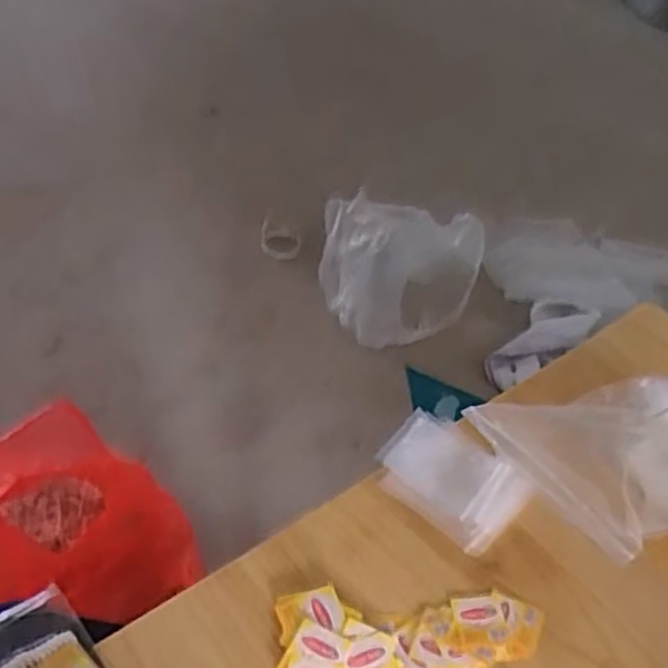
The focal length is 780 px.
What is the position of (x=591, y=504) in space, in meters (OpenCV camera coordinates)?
(0.197, 0.131, 0.575)

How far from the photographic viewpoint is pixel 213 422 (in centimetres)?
133.6

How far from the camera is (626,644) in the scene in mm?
572

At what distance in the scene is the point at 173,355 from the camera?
1.461 metres

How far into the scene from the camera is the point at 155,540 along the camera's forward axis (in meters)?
1.068

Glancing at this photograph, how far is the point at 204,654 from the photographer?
1.799 feet

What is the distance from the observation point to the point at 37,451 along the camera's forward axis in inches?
38.49

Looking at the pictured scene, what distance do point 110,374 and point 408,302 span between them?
0.572 m

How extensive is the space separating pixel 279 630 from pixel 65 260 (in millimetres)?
1237

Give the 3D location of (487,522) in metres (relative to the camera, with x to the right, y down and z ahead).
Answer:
(0.127, 0.156, 0.624)

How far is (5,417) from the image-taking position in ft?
4.094

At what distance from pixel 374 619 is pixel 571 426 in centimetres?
22.5

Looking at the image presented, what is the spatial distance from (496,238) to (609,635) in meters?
1.263

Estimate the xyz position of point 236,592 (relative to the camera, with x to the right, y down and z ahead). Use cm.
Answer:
(-7.0, 19.5, 58.3)

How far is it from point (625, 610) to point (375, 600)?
19.6 cm

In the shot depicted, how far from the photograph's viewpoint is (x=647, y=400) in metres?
0.676

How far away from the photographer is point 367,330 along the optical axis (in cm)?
146.6
